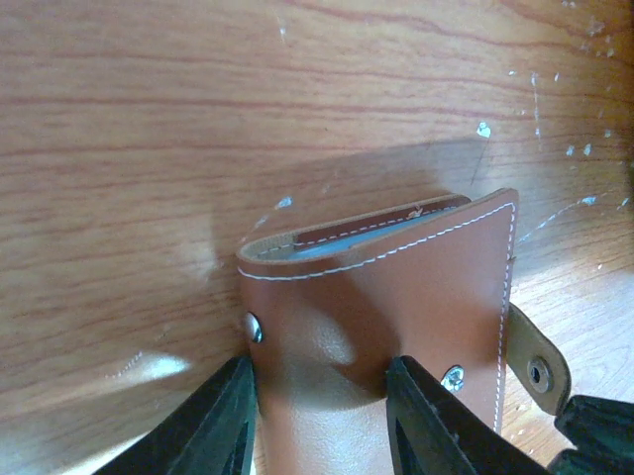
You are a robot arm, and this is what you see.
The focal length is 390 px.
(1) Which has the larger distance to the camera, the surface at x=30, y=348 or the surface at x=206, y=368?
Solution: The surface at x=206, y=368 is the more distant one.
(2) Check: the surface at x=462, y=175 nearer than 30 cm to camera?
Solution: Yes.
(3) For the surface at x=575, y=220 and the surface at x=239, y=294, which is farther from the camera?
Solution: The surface at x=575, y=220 is farther.
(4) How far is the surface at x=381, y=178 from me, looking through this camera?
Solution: I'd say 10.0 cm.
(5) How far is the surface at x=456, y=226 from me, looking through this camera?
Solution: Roughly 9.4 cm.
